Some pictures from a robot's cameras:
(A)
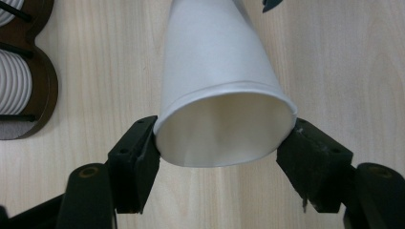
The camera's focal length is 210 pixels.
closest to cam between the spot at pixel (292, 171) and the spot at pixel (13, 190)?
spot at pixel (292, 171)
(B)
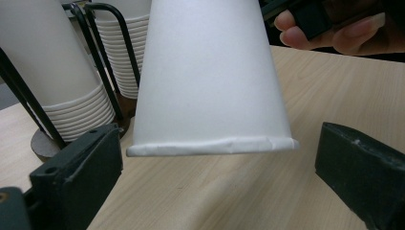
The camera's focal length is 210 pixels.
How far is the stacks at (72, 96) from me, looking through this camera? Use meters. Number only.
0.197
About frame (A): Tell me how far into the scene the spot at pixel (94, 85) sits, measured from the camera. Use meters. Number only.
0.212
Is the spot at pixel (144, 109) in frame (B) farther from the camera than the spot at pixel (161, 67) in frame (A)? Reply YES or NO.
NO.
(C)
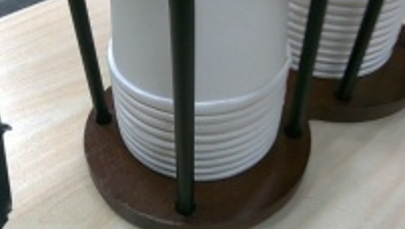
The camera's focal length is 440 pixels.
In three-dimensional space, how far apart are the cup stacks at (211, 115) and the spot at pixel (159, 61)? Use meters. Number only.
0.028
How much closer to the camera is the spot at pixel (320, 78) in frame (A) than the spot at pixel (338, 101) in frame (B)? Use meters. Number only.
0.081
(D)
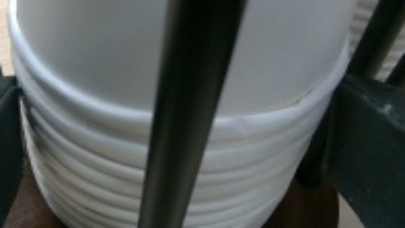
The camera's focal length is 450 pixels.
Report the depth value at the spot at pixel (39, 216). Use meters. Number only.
0.101
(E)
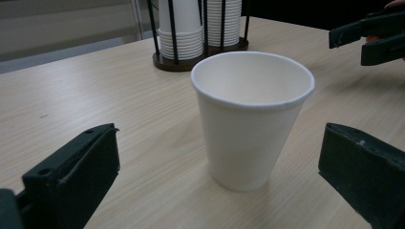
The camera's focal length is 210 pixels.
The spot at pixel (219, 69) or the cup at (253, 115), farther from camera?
spot at pixel (219, 69)
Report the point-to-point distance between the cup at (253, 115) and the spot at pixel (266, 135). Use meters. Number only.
0.020
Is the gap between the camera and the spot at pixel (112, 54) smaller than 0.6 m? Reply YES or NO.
YES.
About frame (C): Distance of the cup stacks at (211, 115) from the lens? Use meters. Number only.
0.157
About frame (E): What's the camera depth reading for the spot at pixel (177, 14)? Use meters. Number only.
0.315
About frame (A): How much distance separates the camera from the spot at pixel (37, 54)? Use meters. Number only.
0.210
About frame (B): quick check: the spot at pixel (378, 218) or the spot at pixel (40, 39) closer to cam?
spot at pixel (378, 218)
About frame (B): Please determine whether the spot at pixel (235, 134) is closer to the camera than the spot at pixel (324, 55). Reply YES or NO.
YES.
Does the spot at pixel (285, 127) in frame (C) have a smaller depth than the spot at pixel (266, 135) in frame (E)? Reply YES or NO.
NO.
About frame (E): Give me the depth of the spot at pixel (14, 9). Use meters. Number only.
1.184
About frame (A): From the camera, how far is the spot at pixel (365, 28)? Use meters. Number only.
0.179
